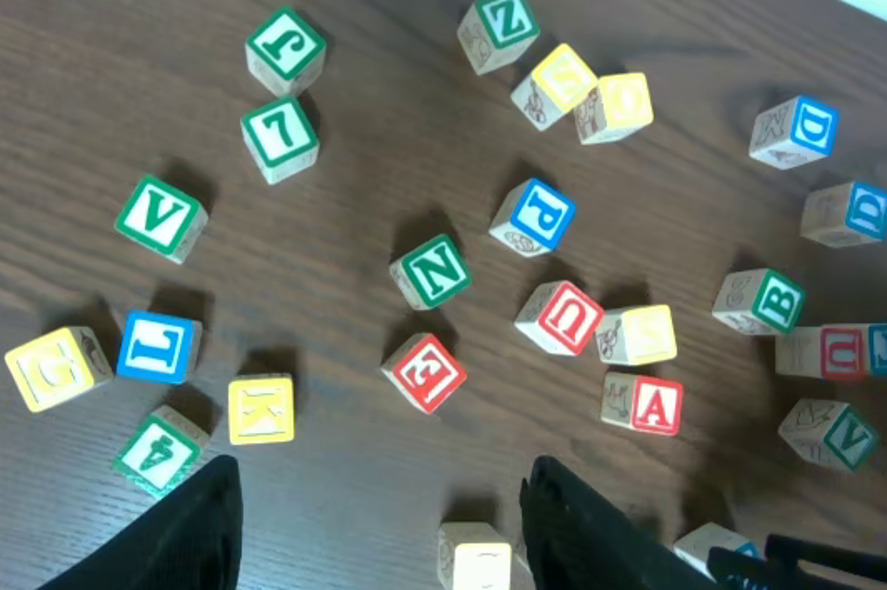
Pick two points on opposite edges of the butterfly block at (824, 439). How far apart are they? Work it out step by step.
Real span: about 4.0 cm
Edges: (809, 461), (849, 407)
Span in pixels = sqrt((849 - 809)^2 + (461 - 407)^2) = 67 px
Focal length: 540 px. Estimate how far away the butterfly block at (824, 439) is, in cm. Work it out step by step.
Distance from the camera = focal length * real span / span in pixels = 540 * 4.0 / 67 = 32.2 cm
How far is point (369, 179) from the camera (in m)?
0.31
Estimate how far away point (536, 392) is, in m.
0.32
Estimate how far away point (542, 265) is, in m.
0.32
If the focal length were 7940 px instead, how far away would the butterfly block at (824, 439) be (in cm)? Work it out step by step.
Distance from the camera = focal length * real span / span in pixels = 7940 * 4.0 / 67 = 474.0 cm
